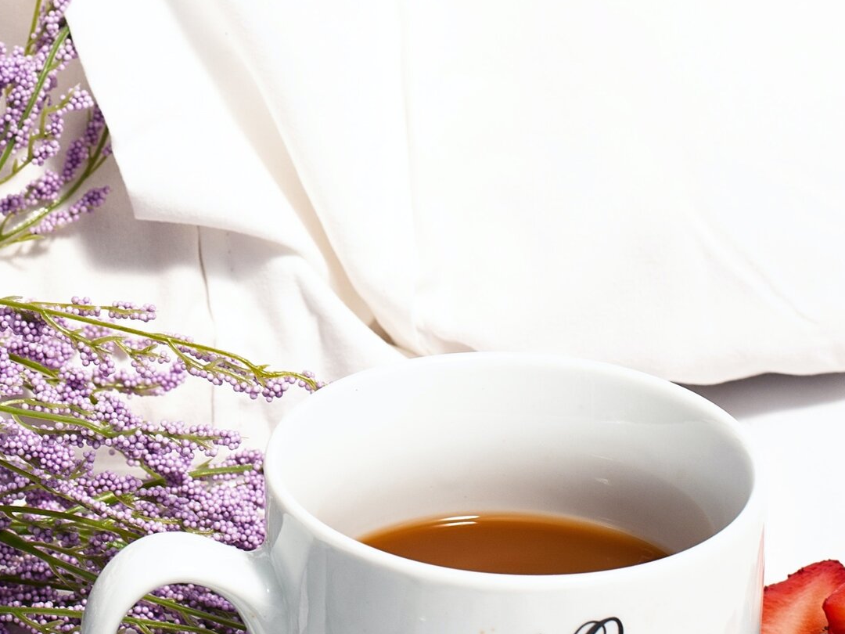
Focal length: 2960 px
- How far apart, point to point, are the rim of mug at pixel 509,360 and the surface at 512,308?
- Measured point to point, the rim of mug at pixel 509,360 and the surface at 512,308 are 12 cm apart.
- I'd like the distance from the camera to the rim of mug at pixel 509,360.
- The picture puts the rim of mug at pixel 509,360 at a depth of 58 cm.
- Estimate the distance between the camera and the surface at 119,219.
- Relative to the camera, the surface at 119,219 sits at a depth of 72 cm.
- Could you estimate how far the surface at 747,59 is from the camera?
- Looking through the camera, the surface at 747,59 is about 69 cm away.
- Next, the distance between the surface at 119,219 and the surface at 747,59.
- The distance separating the surface at 119,219 and the surface at 747,59 is roughly 15 cm.
